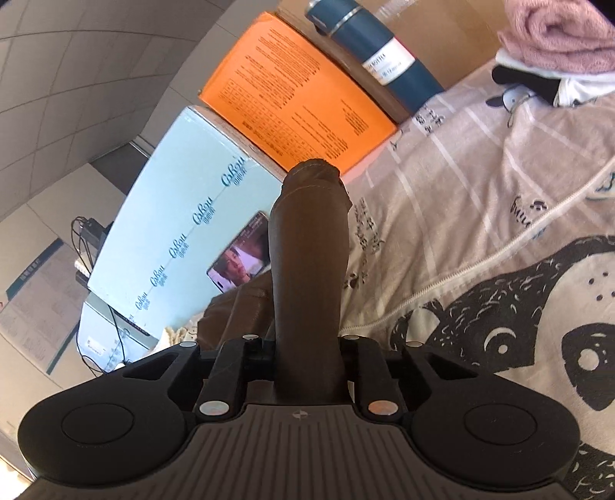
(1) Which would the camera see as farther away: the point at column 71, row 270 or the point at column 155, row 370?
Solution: point at column 71, row 270
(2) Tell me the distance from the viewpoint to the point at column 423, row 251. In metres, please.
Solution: 0.182
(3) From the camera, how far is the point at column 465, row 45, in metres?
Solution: 0.291
